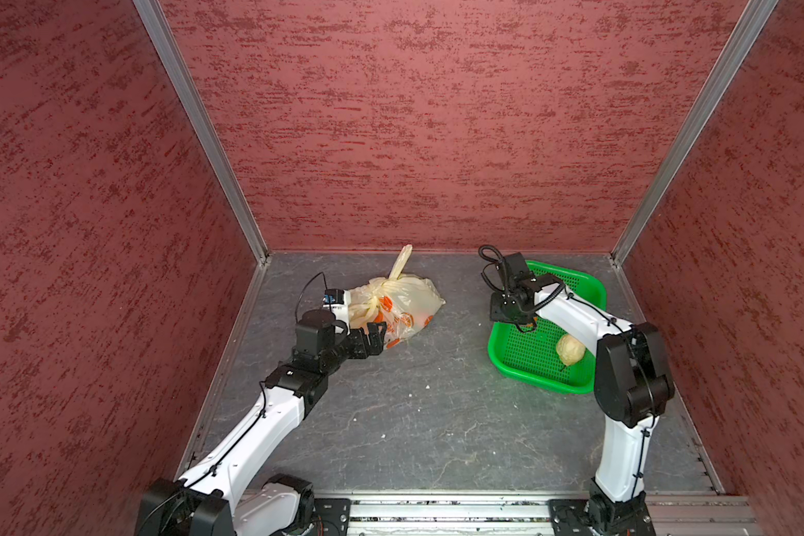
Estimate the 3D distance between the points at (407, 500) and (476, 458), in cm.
17.0
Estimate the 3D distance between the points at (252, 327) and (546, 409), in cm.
82.0
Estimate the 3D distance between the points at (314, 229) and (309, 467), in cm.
70.3
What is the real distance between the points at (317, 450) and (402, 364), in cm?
28.6
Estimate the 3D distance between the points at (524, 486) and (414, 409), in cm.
29.2
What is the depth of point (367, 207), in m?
1.131
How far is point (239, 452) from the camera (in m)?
0.469
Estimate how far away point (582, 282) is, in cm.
107.0
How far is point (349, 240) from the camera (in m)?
1.240
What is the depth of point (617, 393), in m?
0.537
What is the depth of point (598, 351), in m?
0.546
